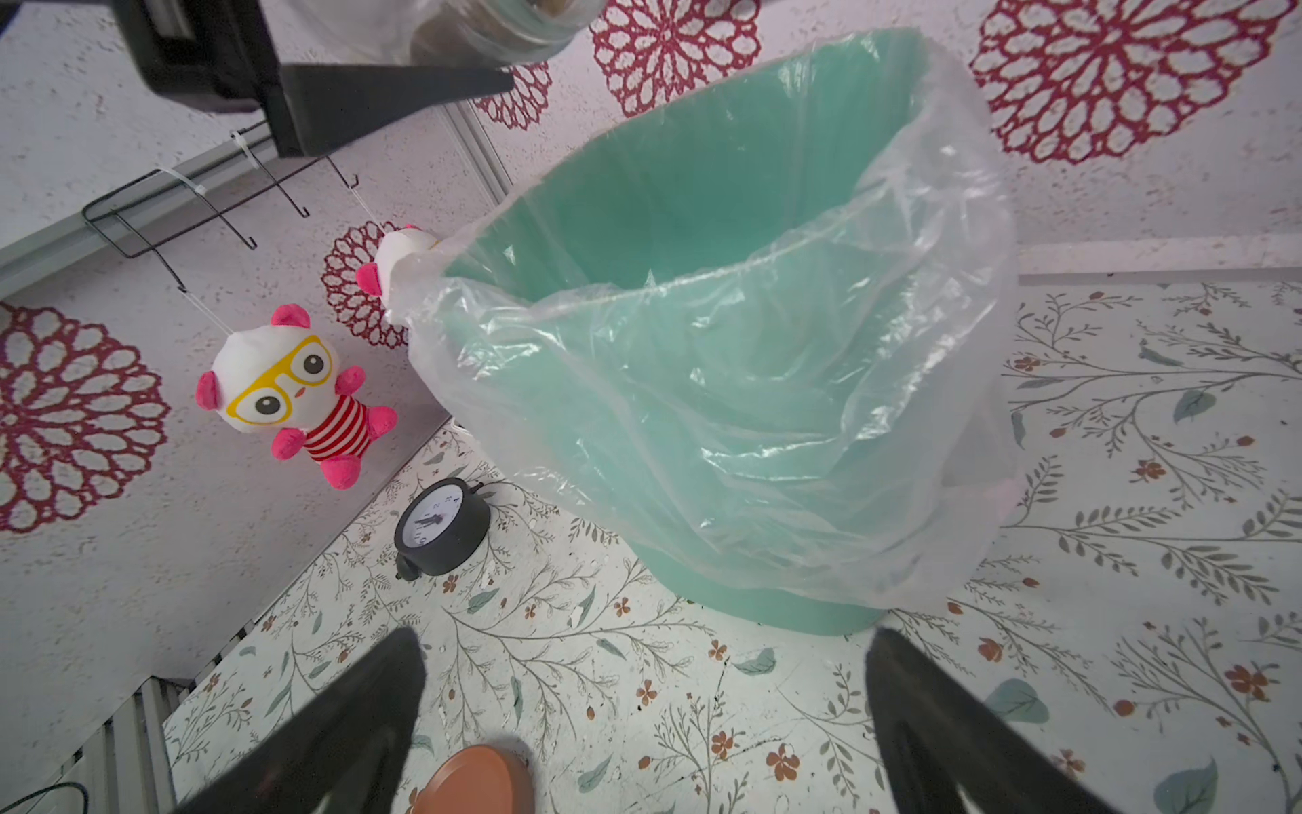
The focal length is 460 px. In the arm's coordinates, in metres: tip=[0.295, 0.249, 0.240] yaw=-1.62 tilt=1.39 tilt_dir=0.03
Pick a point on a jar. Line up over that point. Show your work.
Jar: at (427, 32)
Spot straight below the gripper: below the image
Gap right in the image: about -0.029 m
Gap up in the image: about 0.139 m
Image right, in the arm's axes = (cos(yaw), sin(yaw)) = (cos(-1.62), sin(-1.62)) = (-0.049, -0.999)
Image up, in the arm's axes = (-sin(yaw), cos(yaw)) = (0.999, -0.049)
Move = gap right * image right + gap up * image up = -0.029 * (-0.049, -0.999) + 0.139 * (0.999, -0.049) = (0.140, 0.022) m
Target = tip + move = (0.295, 0.249) + (0.140, 0.022) = (0.435, 0.271) m
Length of the move = sqrt(0.140^2 + 0.022^2) = 0.142 m
Already lined up (within 0.02 m)? 0.142 >= 0.02, so no
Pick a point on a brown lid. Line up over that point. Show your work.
Brown lid: at (481, 781)
Spot straight below the gripper: below the image
Gap right in the image: about -0.205 m
Gap up in the image: about 0.045 m
Image right, in the arm's axes = (cos(yaw), sin(yaw)) = (cos(-1.62), sin(-1.62)) = (-0.049, -0.999)
Image up, in the arm's axes = (-sin(yaw), cos(yaw)) = (0.999, -0.049)
Move = gap right * image right + gap up * image up = -0.205 * (-0.049, -0.999) + 0.045 * (0.999, -0.049) = (0.055, 0.203) m
Target = tip + move = (0.295, 0.249) + (0.055, 0.203) = (0.350, 0.452) m
Length of the move = sqrt(0.055^2 + 0.203^2) = 0.210 m
Already lined up (within 0.02 m)? 0.210 >= 0.02, so no
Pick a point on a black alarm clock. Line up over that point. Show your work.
Black alarm clock: at (441, 532)
Spot straight below the gripper: below the image
Gap right in the image: about -0.297 m
Gap up in the image: about 0.230 m
Image right, in the arm's axes = (cos(yaw), sin(yaw)) = (cos(-1.62), sin(-1.62)) = (-0.049, -0.999)
Image up, in the arm's axes = (-sin(yaw), cos(yaw)) = (0.999, -0.049)
Move = gap right * image right + gap up * image up = -0.297 * (-0.049, -0.999) + 0.230 * (0.999, -0.049) = (0.244, 0.285) m
Target = tip + move = (0.295, 0.249) + (0.244, 0.285) = (0.539, 0.534) m
Length of the move = sqrt(0.244^2 + 0.285^2) = 0.375 m
Already lined up (within 0.02 m)? 0.375 >= 0.02, so no
